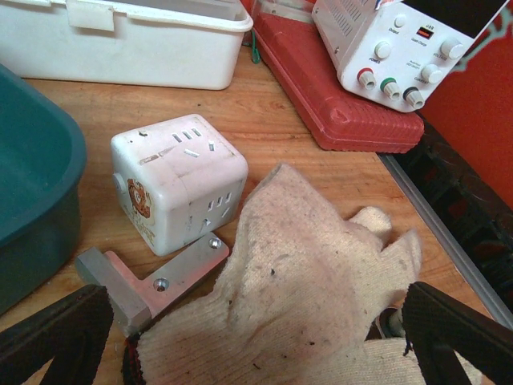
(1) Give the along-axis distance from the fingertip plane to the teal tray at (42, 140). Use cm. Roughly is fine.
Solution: 8 cm
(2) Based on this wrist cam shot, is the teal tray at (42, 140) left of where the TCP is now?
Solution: yes
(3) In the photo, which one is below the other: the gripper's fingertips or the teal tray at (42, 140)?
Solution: the gripper's fingertips
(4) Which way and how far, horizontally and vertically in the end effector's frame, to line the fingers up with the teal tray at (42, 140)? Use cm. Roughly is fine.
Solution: 11 cm to the left, 2 cm up
